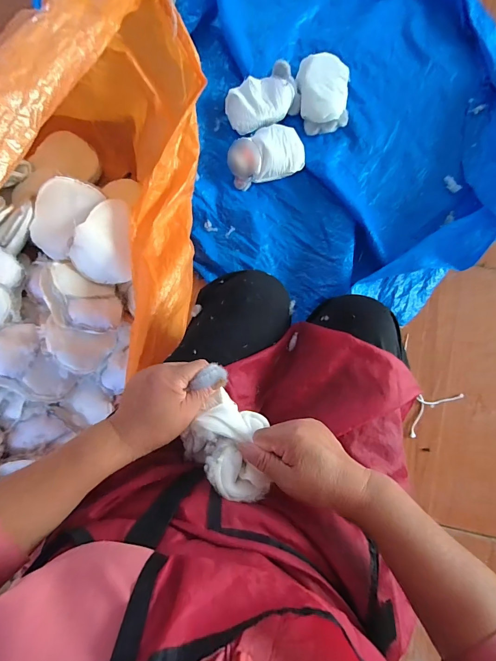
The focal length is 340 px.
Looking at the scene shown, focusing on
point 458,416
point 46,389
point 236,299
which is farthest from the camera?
point 458,416

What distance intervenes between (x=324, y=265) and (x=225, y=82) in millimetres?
560

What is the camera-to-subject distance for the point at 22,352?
66.0 centimetres

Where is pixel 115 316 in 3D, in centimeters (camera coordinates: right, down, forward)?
(-29.0, -3.0, 74.4)

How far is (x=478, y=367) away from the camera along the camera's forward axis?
78.6 cm

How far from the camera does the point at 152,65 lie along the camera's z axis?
0.679 meters

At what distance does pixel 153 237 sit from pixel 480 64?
3.015 feet

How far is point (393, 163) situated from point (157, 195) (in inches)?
22.92

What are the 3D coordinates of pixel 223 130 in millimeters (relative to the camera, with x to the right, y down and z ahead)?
(-64, -512, 873)

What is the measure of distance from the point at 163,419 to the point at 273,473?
12.2cm

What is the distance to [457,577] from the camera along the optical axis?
275mm

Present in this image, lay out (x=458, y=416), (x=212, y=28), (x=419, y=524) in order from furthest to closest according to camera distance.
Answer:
(x=212, y=28) → (x=458, y=416) → (x=419, y=524)

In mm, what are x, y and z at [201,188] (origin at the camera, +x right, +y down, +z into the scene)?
(-114, -350, 843)

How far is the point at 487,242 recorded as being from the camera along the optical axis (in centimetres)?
68.1

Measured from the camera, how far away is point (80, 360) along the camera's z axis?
0.707 m

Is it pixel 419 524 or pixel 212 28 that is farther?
pixel 212 28

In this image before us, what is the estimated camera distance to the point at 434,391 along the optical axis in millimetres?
783

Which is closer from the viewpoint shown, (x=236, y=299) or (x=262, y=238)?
(x=236, y=299)

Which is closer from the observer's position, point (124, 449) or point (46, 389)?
point (124, 449)

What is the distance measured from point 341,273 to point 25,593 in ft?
2.398

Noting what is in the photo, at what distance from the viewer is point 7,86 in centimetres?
37.9

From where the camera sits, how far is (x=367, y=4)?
2.880 ft

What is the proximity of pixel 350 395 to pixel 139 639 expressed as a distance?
313 mm
